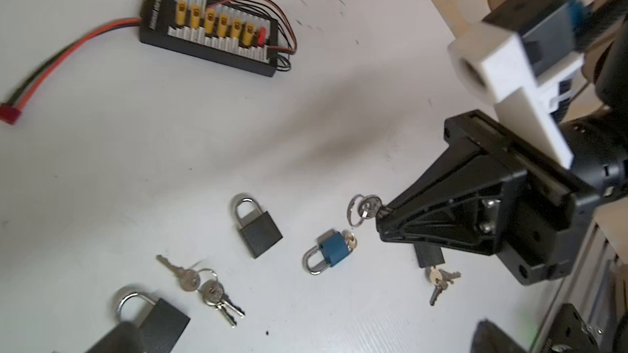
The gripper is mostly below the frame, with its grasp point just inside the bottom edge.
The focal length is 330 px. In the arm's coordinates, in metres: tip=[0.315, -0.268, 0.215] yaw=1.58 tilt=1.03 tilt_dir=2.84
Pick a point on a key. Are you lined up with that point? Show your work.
Key: pixel (189, 281)
Going straight down, the gripper lands at: (187, 343)
Error right in the picture: about -0.006 m
Error up in the picture: about 0.041 m
Picture right, in the arm's axes = (cos(yaw), sin(yaw)) = (cos(1.58), sin(1.58)) = (-0.009, 1.000)
Picture up, in the arm's axes = (-sin(yaw), cos(yaw)) = (-1.000, -0.009)
Move = error right * picture right + error up * picture up = -0.006 * (-0.009, 1.000) + 0.041 * (-1.000, -0.009) = (-0.041, -0.006) m
Goal = tip + move = (0.315, -0.268) + (-0.041, -0.006) = (0.274, -0.274) m
Length of the move = sqrt((-0.041)^2 + (-0.006)^2) = 0.041 m
Lined up (within 0.02 m)? 0.041 >= 0.02, so no
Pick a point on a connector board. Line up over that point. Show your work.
Connector board: pixel (222, 34)
Going straight down, the gripper lands at: (187, 343)
Error right in the picture: about -0.011 m, after correcting for the viewing angle (in raw pixels, the point is right of the landing spot)
Error up in the picture: about 0.273 m
Picture right, in the arm's axes = (cos(yaw), sin(yaw)) = (cos(1.58), sin(1.58)) = (-0.009, 1.000)
Picture up, in the arm's axes = (-sin(yaw), cos(yaw)) = (-1.000, -0.009)
Move = error right * picture right + error up * picture up = -0.011 * (-0.009, 1.000) + 0.273 * (-1.000, -0.009) = (-0.273, -0.013) m
Goal = tip + move = (0.315, -0.268) + (-0.273, -0.013) = (0.042, -0.281) m
Length of the move = sqrt((-0.273)^2 + (-0.013)^2) = 0.273 m
Lined up to begin with (within 0.02 m)? 0.273 >= 0.02, so no
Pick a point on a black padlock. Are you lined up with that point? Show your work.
Black padlock: pixel (262, 234)
Going straight down, the gripper lands at: (187, 343)
Error right in the picture: about 0.050 m
Error up in the picture: about 0.082 m
Picture right, in the arm's axes = (cos(yaw), sin(yaw)) = (cos(1.58), sin(1.58)) = (-0.009, 1.000)
Picture up, in the arm's axes = (-sin(yaw), cos(yaw)) = (-1.000, -0.009)
Move = error right * picture right + error up * picture up = 0.050 * (-0.009, 1.000) + 0.082 * (-1.000, -0.009) = (-0.082, 0.049) m
Goal = tip + move = (0.315, -0.268) + (-0.082, 0.049) = (0.233, -0.219) m
Length of the move = sqrt((-0.082)^2 + 0.049^2) = 0.096 m
Lined up (within 0.02 m)? 0.096 >= 0.02, so no
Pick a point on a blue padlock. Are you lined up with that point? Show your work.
Blue padlock: pixel (337, 246)
Going straight down, the gripper lands at: (187, 343)
Error right in the picture: about 0.130 m
Error up in the picture: about 0.079 m
Picture right, in the arm's axes = (cos(yaw), sin(yaw)) = (cos(1.58), sin(1.58)) = (-0.009, 1.000)
Picture up, in the arm's axes = (-sin(yaw), cos(yaw)) = (-1.000, -0.009)
Move = error right * picture right + error up * picture up = 0.130 * (-0.009, 1.000) + 0.079 * (-1.000, -0.009) = (-0.080, 0.129) m
Goal = tip + move = (0.315, -0.268) + (-0.080, 0.129) = (0.235, -0.139) m
Length of the move = sqrt((-0.080)^2 + 0.129^2) = 0.152 m
Lined up (within 0.02 m)? 0.152 >= 0.02, so no
